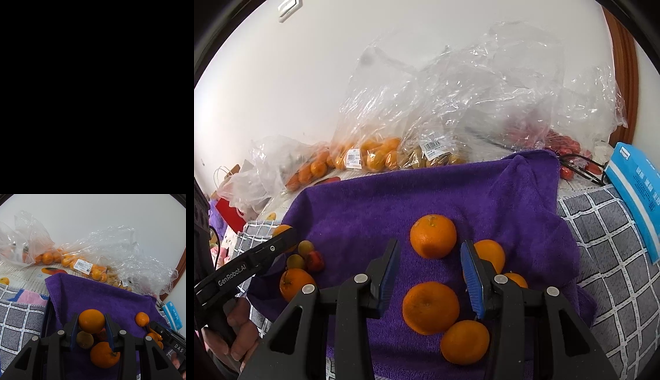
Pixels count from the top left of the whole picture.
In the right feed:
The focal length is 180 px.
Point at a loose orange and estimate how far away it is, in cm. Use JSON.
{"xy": [433, 236], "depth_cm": 14.8}
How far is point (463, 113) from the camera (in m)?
0.213
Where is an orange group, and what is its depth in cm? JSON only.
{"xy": [450, 310], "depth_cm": 10.2}
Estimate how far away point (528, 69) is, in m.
0.130
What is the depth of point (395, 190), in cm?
23.1
